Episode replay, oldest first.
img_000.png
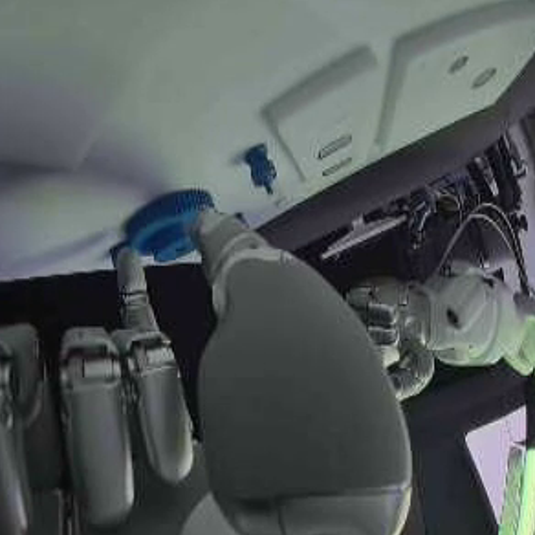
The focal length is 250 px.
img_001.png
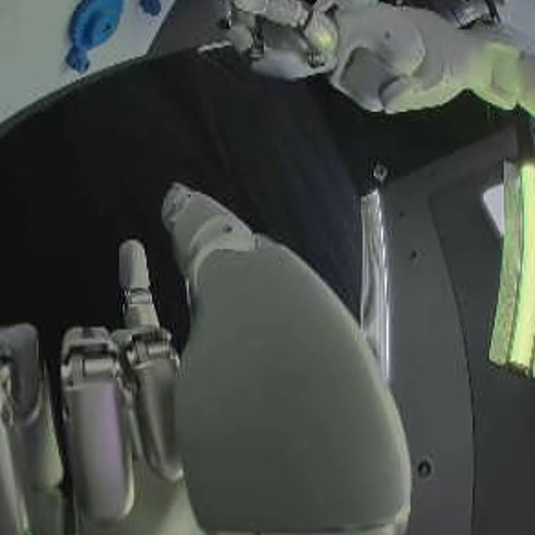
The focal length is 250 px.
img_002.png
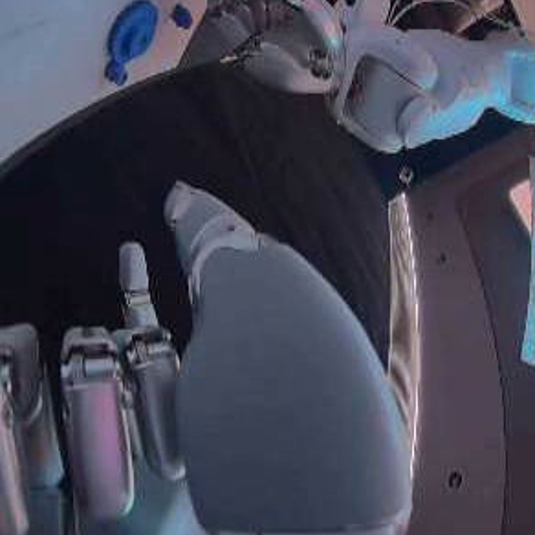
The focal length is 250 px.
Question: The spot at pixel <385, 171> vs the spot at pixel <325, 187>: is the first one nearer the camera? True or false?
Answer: false

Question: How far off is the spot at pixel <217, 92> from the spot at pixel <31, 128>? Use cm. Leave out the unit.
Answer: 95.9

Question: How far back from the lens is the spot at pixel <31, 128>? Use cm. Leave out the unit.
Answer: 15.0

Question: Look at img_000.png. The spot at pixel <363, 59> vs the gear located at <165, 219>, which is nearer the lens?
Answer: spot at pixel <363, 59>

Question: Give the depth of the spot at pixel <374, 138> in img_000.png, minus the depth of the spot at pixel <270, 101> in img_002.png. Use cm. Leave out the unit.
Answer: -113.7

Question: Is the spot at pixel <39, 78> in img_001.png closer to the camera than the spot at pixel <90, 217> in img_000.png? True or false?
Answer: false

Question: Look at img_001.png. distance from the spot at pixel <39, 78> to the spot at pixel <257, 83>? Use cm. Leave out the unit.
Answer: 147.1

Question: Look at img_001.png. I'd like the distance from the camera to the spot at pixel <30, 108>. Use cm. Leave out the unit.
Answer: 16.2

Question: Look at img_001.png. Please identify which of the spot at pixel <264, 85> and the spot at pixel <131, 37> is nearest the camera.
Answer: spot at pixel <131, 37>

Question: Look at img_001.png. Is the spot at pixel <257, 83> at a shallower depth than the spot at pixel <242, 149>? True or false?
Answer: false

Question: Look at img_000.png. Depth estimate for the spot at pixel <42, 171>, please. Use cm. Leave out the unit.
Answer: 6.0

